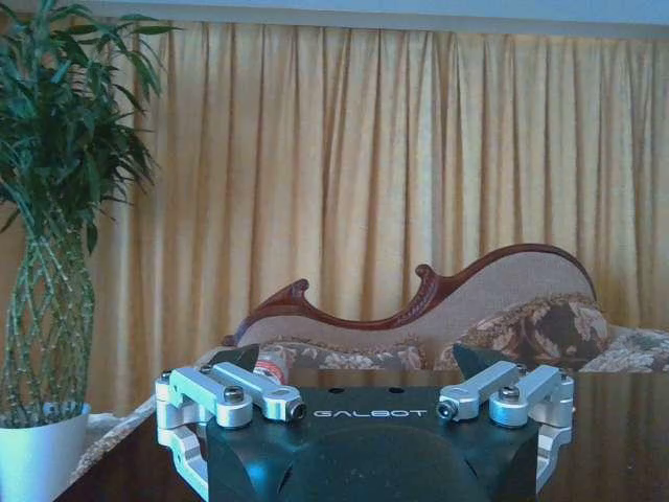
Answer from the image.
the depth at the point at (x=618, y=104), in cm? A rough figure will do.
about 250 centimeters
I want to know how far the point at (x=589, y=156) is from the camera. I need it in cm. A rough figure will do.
about 248 centimeters
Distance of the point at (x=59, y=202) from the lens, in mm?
about 1647 millimeters
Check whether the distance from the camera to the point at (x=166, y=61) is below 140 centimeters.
no
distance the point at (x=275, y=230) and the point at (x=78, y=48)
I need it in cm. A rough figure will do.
about 124 centimeters
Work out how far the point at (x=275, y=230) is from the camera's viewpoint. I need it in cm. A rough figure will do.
about 239 centimeters
